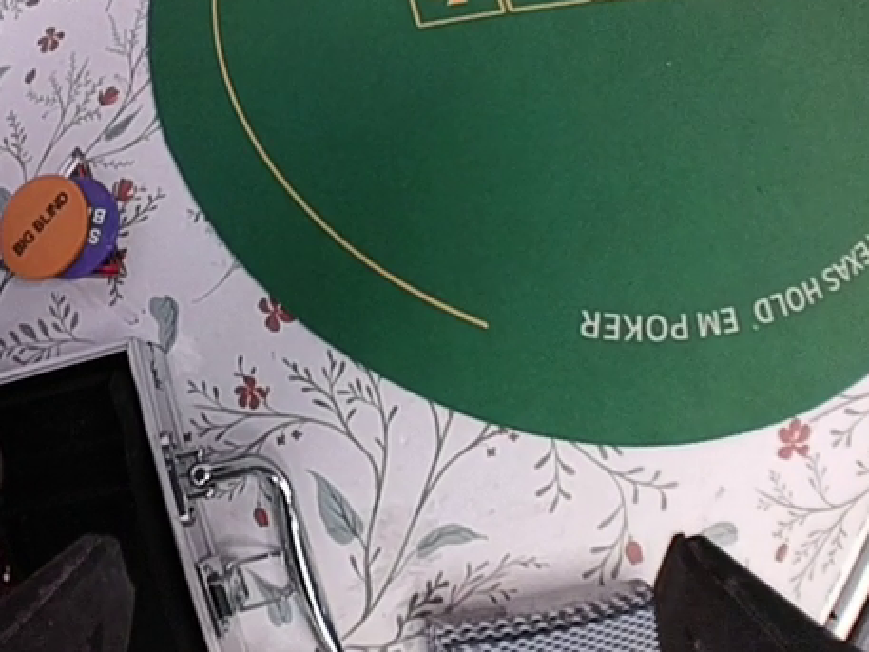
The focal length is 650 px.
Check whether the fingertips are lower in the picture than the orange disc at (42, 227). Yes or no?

yes

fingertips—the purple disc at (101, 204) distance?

0.223 m

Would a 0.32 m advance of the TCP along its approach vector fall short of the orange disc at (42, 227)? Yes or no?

no

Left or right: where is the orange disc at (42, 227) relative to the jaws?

left

